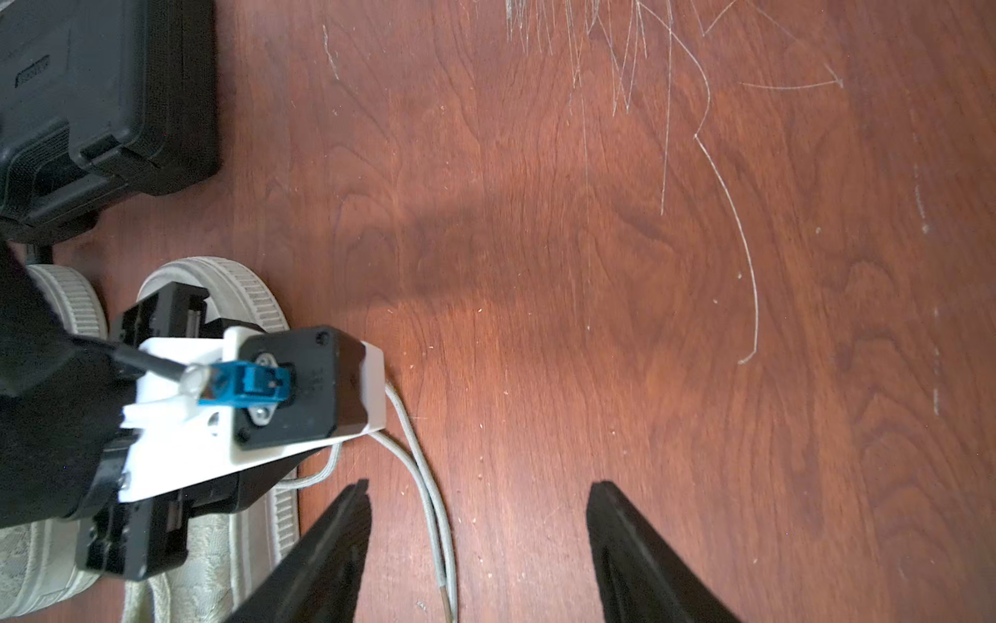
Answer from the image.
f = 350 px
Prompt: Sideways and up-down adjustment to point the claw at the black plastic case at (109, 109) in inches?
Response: Go 10.1 inches left and 3.7 inches up.

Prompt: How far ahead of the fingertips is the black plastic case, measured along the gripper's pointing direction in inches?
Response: Close to 8.1 inches.

